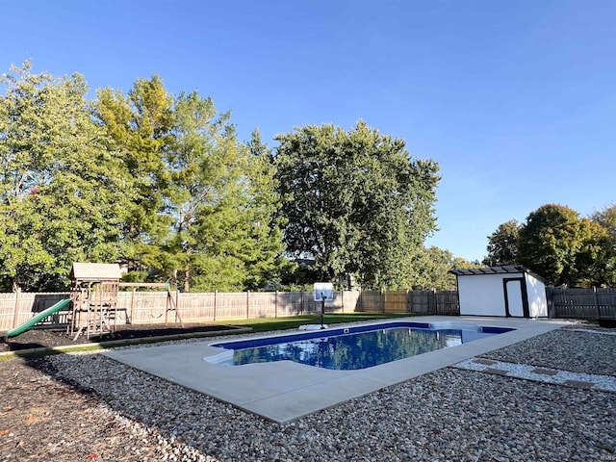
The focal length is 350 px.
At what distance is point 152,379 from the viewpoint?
5531mm

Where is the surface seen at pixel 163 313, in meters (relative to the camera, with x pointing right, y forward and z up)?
(-6.19, 14.96, -3.52)

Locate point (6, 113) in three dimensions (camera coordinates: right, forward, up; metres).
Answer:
(-11.88, 13.79, 4.64)

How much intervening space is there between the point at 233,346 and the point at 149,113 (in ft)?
50.7

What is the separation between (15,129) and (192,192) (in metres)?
8.11

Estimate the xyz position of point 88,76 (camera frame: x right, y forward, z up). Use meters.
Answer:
(-11.57, 18.42, 8.13)

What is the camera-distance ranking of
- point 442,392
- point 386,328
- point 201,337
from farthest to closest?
point 386,328 → point 201,337 → point 442,392

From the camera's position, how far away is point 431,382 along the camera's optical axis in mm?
5316

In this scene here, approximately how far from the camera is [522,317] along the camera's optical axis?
16.8 metres

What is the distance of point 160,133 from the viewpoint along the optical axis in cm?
1989

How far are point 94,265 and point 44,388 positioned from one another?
281 inches

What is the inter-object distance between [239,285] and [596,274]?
993 inches

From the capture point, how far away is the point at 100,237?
14.6m

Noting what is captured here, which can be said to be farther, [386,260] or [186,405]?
[386,260]

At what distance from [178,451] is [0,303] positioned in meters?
12.8

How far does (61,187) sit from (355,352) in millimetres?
13460

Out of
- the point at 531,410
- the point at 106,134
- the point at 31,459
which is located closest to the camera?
the point at 31,459

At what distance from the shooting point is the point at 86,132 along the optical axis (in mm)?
16016

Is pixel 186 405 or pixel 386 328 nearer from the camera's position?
pixel 186 405

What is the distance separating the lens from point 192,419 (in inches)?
149

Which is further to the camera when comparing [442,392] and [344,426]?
[442,392]

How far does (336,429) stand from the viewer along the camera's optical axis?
3.48 m

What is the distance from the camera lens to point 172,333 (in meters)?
11.0
